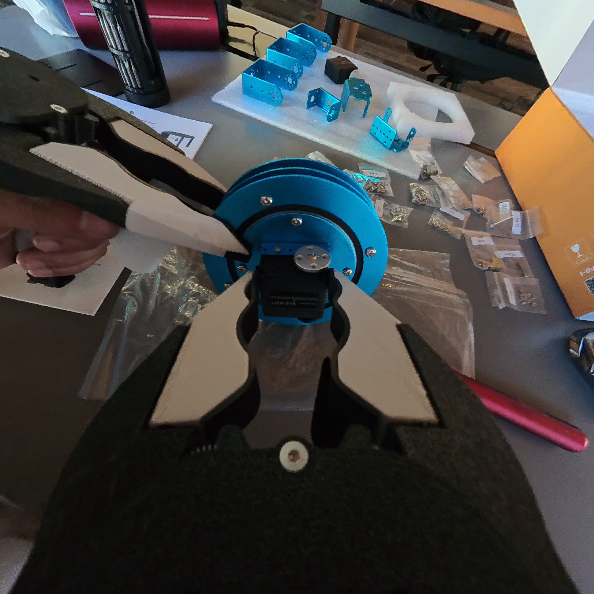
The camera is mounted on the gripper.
- Out of pixel (220, 412) and pixel (543, 352), which is closer in?
- pixel (220, 412)
- Looking at this photo, what's the depth of the silver horn at (312, 257)? Report lengths in millimetres.
- 138 mm
- Is pixel (554, 159) further away from the camera than the blue disc assembly at (308, 199)? (Y/N)
- Y
